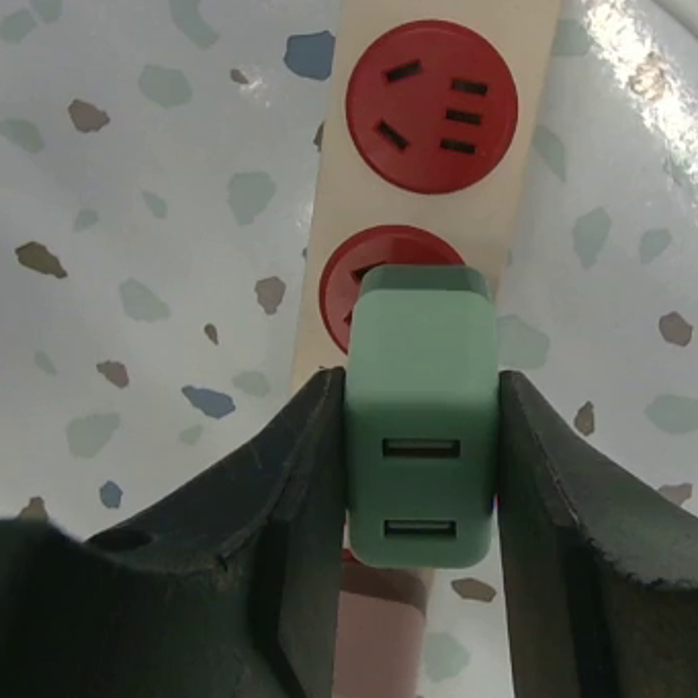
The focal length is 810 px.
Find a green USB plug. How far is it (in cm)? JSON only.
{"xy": [418, 434], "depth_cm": 13.1}
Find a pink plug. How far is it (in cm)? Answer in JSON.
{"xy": [373, 660], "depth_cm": 17.8}
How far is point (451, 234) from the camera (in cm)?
18.2
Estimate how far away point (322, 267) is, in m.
0.19
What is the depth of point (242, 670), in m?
0.06
